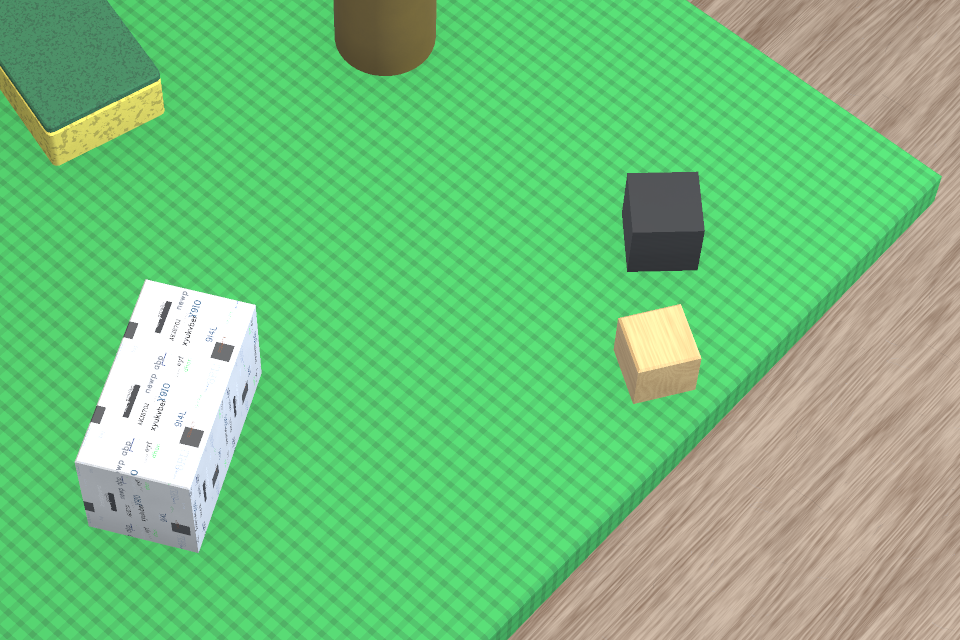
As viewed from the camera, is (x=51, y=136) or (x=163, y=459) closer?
(x=163, y=459)

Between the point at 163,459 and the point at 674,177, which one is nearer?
the point at 163,459

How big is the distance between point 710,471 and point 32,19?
94.9 cm

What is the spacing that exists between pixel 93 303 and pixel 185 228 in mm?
71

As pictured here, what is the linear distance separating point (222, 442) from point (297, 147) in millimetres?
223

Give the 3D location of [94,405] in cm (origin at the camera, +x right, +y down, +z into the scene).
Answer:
(-21.2, 4.7, 140.4)

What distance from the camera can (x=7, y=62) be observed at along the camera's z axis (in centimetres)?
147.7

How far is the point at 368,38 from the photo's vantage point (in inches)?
59.01

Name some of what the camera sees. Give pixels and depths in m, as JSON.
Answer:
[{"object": "box", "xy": [170, 416], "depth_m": 1.318}]

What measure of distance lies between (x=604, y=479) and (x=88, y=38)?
1.312ft

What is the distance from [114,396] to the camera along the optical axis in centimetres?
132.4

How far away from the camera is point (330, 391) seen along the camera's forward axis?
1413 mm

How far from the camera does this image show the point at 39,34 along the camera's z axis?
1.488 meters

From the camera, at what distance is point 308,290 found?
144.7 cm

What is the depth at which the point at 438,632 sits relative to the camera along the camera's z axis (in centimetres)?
133.8

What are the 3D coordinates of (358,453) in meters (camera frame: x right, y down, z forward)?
(-0.066, 0.073, 1.393)

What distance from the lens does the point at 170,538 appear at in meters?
1.351

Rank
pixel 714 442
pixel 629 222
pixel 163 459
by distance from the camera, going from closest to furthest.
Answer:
pixel 163 459 → pixel 629 222 → pixel 714 442
